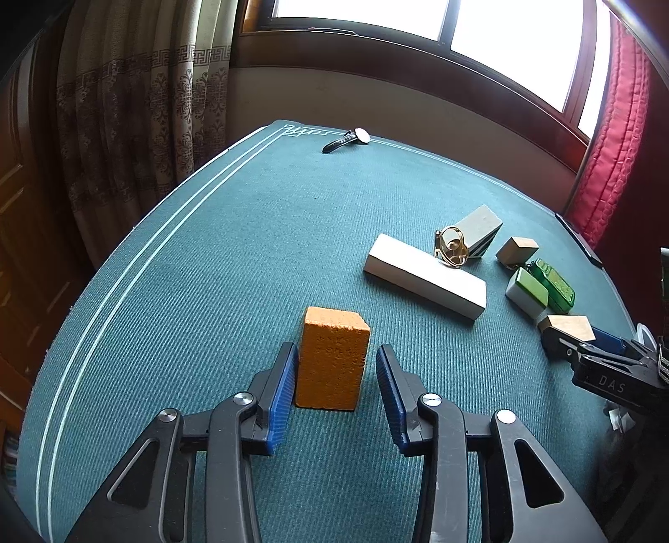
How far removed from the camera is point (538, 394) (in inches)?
5.04

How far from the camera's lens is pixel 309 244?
18.8 centimetres

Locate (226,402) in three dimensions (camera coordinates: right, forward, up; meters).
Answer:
(-0.035, 0.072, -0.039)

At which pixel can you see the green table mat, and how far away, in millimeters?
[209, 259], 162 millimeters

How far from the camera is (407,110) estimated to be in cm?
51.6

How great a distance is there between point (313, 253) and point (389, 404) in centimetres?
12.0

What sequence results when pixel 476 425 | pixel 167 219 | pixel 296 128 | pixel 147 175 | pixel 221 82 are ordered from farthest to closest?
pixel 147 175, pixel 221 82, pixel 296 128, pixel 167 219, pixel 476 425

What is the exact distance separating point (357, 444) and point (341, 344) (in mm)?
49

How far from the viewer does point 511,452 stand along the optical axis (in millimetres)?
48

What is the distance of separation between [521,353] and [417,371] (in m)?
0.10

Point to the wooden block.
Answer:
(571, 328)

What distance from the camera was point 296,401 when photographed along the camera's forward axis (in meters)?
0.11

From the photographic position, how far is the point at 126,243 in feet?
0.52

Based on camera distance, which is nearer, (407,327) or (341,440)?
(341,440)

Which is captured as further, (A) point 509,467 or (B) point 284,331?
(B) point 284,331

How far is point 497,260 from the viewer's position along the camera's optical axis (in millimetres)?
224

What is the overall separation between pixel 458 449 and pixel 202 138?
779 millimetres

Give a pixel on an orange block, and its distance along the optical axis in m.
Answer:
[333,359], 0.108 m

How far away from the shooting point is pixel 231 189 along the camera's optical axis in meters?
0.23

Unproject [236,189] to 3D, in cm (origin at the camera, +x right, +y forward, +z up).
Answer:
(-9.7, 22.9, 9.2)
